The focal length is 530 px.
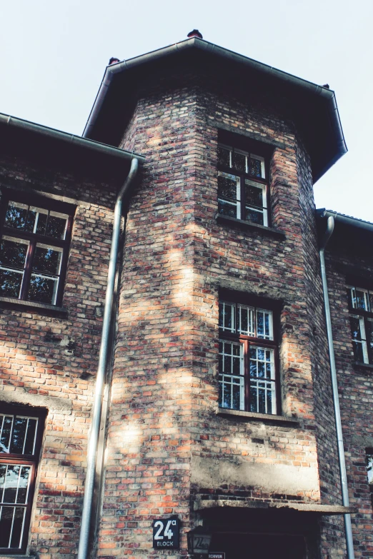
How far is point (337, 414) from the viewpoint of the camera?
8.72m

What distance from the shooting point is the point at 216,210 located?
8.71 m

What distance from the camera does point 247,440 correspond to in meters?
7.25

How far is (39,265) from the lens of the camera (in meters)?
8.41

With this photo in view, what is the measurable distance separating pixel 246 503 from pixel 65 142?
607 cm

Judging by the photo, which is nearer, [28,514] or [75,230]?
[28,514]

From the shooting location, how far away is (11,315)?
7633 millimetres

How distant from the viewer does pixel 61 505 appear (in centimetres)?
689

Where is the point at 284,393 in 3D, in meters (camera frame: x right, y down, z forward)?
(1.47, 1.70, 7.97)

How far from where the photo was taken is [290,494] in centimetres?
714

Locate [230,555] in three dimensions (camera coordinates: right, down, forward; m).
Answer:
(0.57, 3.57, 6.90)

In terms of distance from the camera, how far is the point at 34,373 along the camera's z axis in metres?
7.41

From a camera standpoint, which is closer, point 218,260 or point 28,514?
point 28,514

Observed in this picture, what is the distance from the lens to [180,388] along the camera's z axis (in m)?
7.23

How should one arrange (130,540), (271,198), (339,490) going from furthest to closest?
1. (271,198)
2. (339,490)
3. (130,540)

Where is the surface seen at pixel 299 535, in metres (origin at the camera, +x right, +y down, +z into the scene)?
(1.52, 3.44, 7.14)

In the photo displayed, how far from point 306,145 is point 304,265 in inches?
125

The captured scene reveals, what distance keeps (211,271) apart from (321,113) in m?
4.56

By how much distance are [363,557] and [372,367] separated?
3127 millimetres

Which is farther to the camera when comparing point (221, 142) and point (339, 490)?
point (221, 142)

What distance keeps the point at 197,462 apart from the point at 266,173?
5.49 m

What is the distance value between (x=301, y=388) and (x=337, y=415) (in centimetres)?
122

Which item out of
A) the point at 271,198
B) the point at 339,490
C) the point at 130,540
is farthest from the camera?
the point at 271,198
